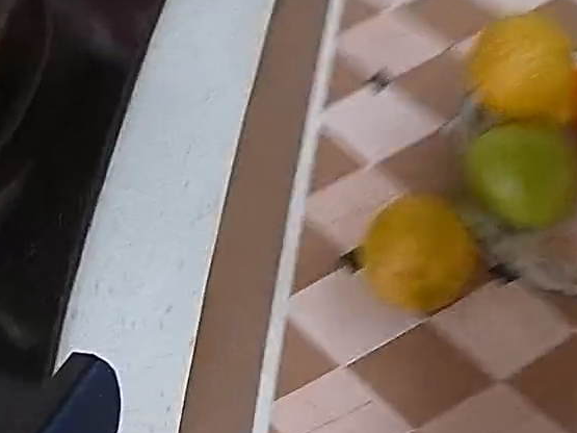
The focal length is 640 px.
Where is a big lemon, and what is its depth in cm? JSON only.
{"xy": [415, 251], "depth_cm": 30.5}
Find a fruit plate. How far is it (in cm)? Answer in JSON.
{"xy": [571, 260], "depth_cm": 33.5}
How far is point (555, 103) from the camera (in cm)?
32.5
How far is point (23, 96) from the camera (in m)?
0.36
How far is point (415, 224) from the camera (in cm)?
31.0
